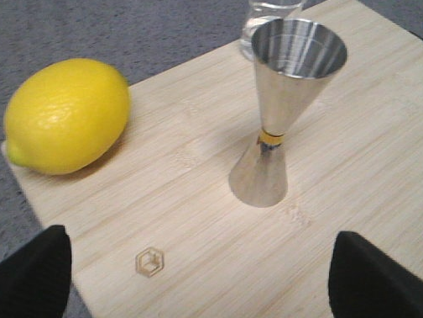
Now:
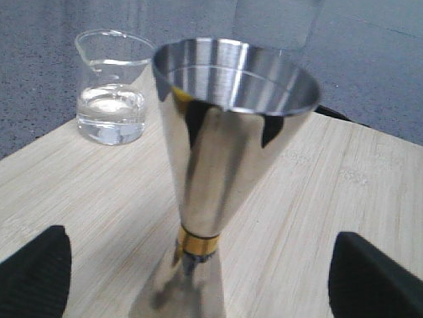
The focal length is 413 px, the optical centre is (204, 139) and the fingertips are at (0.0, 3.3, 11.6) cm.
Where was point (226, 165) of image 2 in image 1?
[279, 100]
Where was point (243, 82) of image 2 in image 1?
[310, 45]
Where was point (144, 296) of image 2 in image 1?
[240, 161]
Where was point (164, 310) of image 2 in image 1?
[247, 170]
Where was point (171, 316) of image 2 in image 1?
[250, 175]
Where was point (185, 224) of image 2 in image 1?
[263, 125]
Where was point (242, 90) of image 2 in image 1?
[309, 51]
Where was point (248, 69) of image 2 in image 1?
[314, 37]
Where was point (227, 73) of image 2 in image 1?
[301, 39]
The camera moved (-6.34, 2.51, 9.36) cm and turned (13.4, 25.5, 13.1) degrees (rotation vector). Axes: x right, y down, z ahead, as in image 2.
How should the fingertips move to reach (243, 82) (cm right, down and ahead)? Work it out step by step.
In image 1: (310, 45)
Lens distortion: small
Without the rotation = (310, 45) rotated by (-13.4, -25.5, -13.1) degrees = (111, 144)
Parallax in x = 111 - 243 = -132 px
Pixels from centre = 111 - 204 = -93 px
Depth = (focal length * move right - pixels from centre * move ahead) / parallax = (413 * (-6.34) - (-93) * 9.36) / (-132) = (-2618.42 - (-870.48)) / (-132) = -1747.94 / (-132) = 13.2 cm
Right of the camera = (x - centre x) * depth / focal length = (243 - 204) * 13.2 / 413 = 1.2 cm
Down from the camera = (y - centre y) * depth / focal length = (82 - 139) * 13.2 / 413 = -1.8 cm
From the fingertips = (right, down, depth) - fingertips = (1.2, -1.8, 13.2) - (0.0, 3.3, 11.6) = (1.2, -5.1, 1.6) cm
Would the fingertips close on that exact spot? no
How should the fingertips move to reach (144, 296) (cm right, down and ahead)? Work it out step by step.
In image 1: (240, 161)
Lens distortion: small
Without the rotation = (240, 161) rotated by (-13.4, -25.5, -13.1) degrees = (65, 279)
Parallax in x = 65 - 144 = -79 px
Pixels from centre = 65 - 204 = -139 px
Depth = (focal length * move right - pixels from centre * move ahead) / parallax = (413 * (-6.34) - (-139) * 9.36) / (-79) = (-2618.42 - (-1301.04)) / (-79) = -1317.38 / (-79) = 16.7 cm
Right of the camera = (x - centre x) * depth / focal length = (144 - 204) * 16.7 / 413 = -2.4 cm
Down from the camera = (y - centre y) * depth / focal length = (296 - 139) * 16.7 / 413 = 6.3 cm
From the fingertips = (right, down, depth) - fingertips = (-2.4, 6.3, 16.7) - (0.0, 3.3, 11.6) = (-2.4, 3.0, 5.1) cm
Would the fingertips close on that exact spot? no
